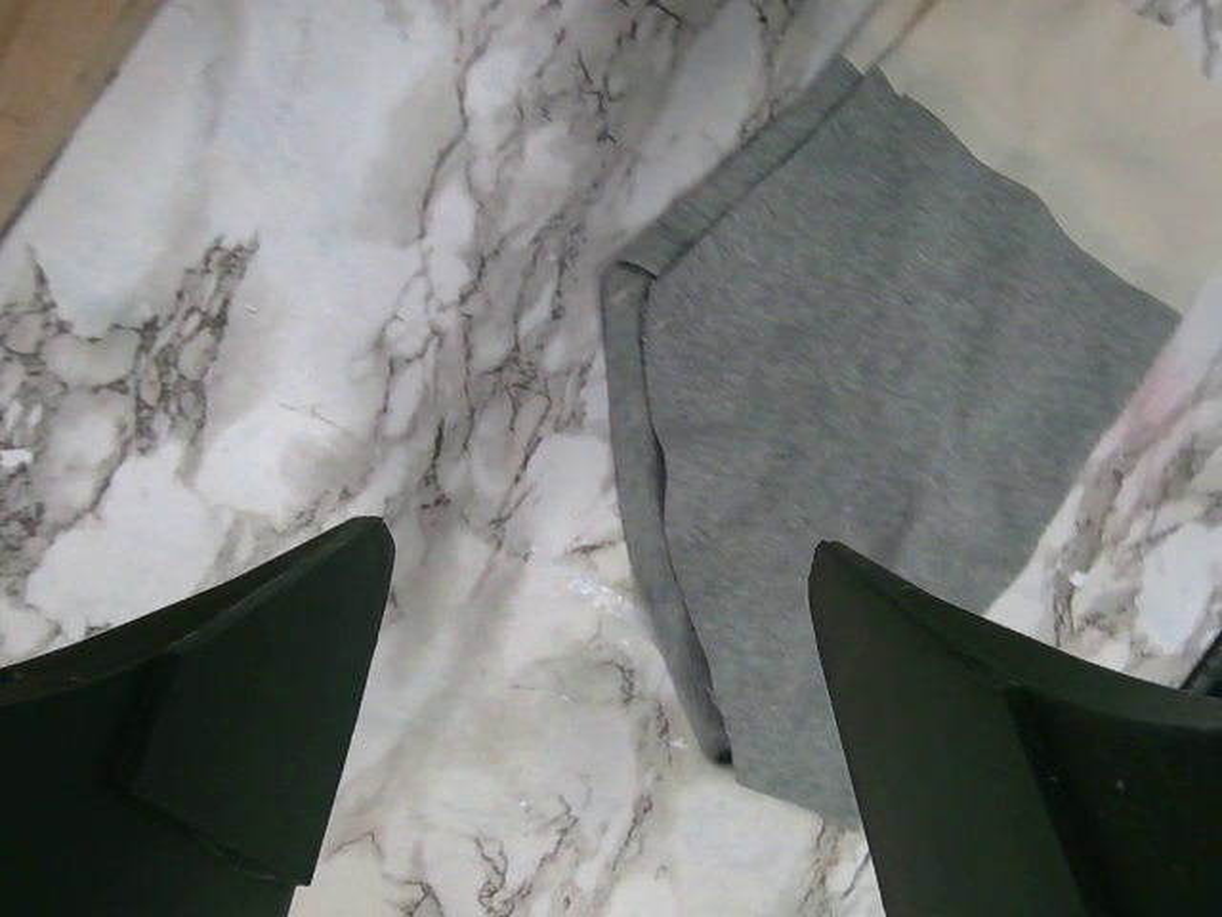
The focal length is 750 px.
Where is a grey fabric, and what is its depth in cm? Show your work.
Location: (867, 352)
Edges: (662, 650), (982, 165)
Size in pixels = √((982 − 662)² + (650 − 165)²) = 581 px
Real size ≈ 19.5 cm
Depth = focal length × real size / size in pixels = 750 × 19.5 / 581 = 25.2 cm
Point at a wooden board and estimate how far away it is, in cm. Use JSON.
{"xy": [62, 46], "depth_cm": 18.5}
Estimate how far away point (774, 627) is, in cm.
26.4
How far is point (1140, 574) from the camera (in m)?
0.29
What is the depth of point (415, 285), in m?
0.22
